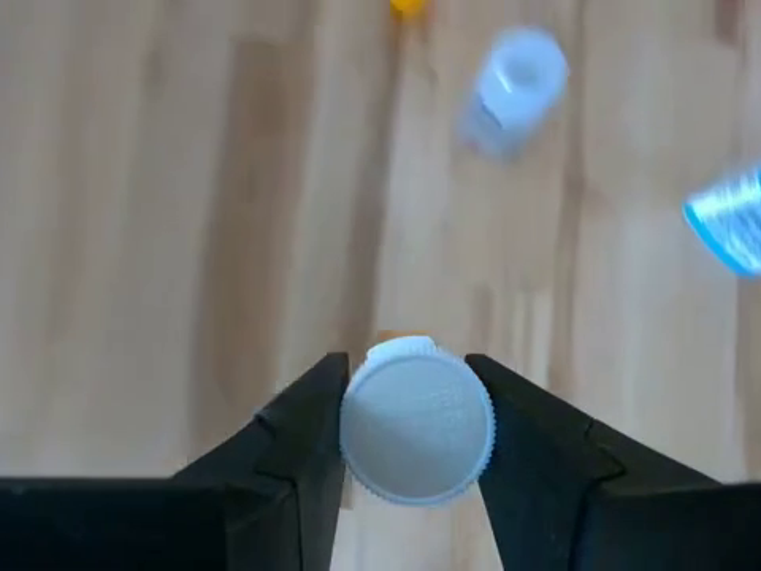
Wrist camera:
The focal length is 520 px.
Jaw opening for the white cap at column 416, row 411? Give it in cm. Format: JSON
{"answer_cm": 2.6}
How far away from the viewer does the white cap at column 416, row 411 sit? Give it in cm. Format: JSON
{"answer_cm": 8.3}
